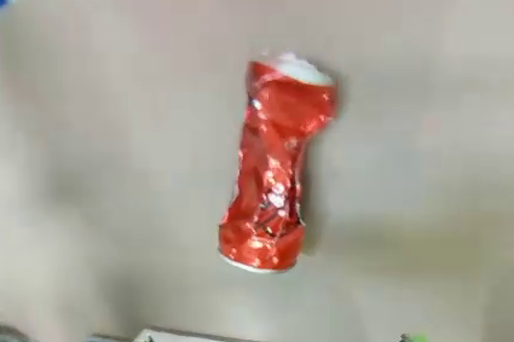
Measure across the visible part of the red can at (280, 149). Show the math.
Physical size ~ 12.9 cm
Endpoints: (258, 271), (297, 59)
Apparent size = sqrt((297 - 258)**2 + (271 - 59)**2) = 216 px
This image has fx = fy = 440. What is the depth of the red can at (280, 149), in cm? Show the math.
Depth = focal length * physical size / apparent size = 440 * 12.9 / 216 = 26.3 cm
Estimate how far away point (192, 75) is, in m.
0.302
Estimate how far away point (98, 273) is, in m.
0.378
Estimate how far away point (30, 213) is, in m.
0.400
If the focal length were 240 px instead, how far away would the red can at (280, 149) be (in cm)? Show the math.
Depth = focal length * physical size / apparent size = 240 * 12.9 / 216 = 14.3 cm
